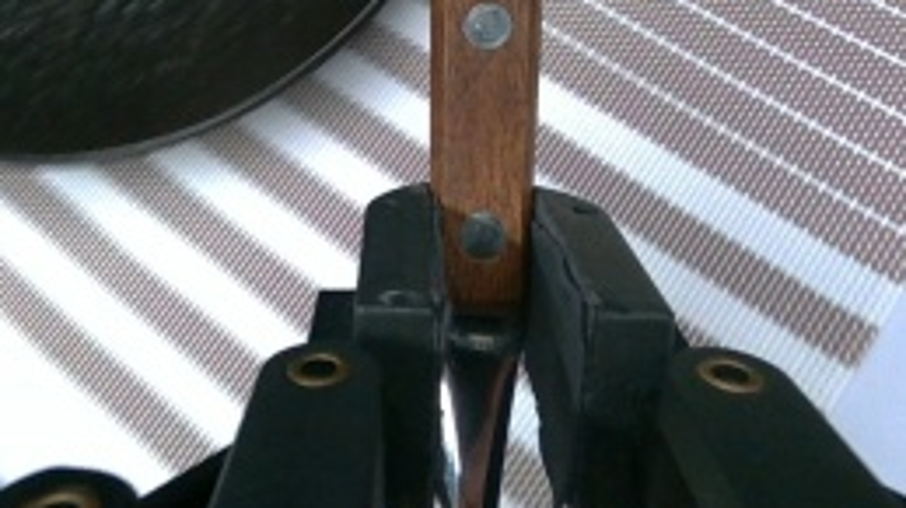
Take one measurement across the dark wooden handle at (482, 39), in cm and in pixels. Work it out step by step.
Actual size ≈ 1.2 cm
Endpoints: (433, 38), (538, 41)
Apparent size = √((538 - 433)² + (41 - 38)²) = 105 px
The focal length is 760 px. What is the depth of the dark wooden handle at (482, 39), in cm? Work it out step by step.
Distance from the camera = focal length · actual size / apparent size = 760 · 1.2 / 105 = 8.7 cm
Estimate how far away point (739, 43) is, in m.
0.196
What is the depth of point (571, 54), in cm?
20.2
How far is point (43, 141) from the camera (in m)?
0.193
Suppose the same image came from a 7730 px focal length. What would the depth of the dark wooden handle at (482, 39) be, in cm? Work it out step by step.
Distance from the camera = focal length · actual size / apparent size = 7730 · 1.2 / 105 = 88.3 cm
